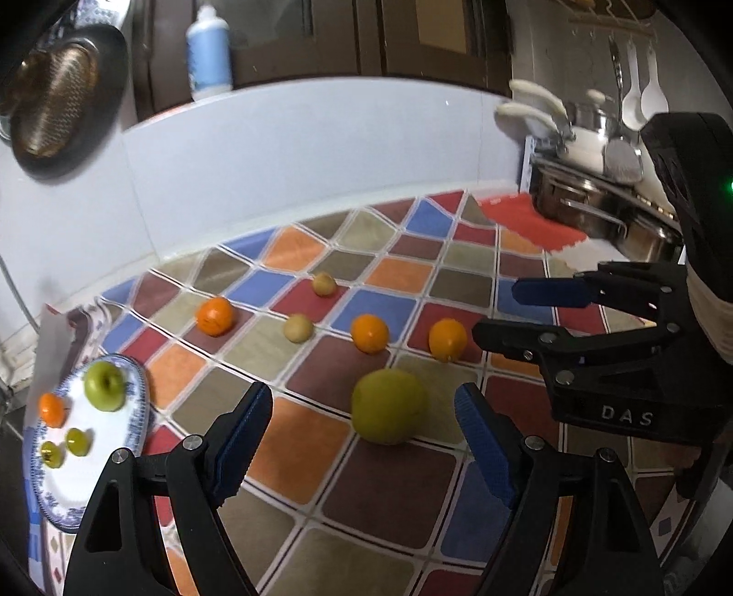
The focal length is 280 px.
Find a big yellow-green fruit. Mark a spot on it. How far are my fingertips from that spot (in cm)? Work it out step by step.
Where the fingertips would meet: pixel (362, 384), depth ≈ 13.1 cm
Big yellow-green fruit: pixel (388, 398), depth ≈ 15.8 cm
Forward = object depth - fingertip depth = 15.8 - 13.1 = 2.7 cm
Right of the fingertips ≈ 1.5 cm
Down from the fingertips ≈ 1.5 cm
Total distance = √(forward² + right² + down²) = √(2.7² + 1.5² + 1.5²) = 3.4 cm
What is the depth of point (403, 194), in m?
0.435
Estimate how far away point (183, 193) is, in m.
0.301
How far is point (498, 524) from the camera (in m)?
0.121
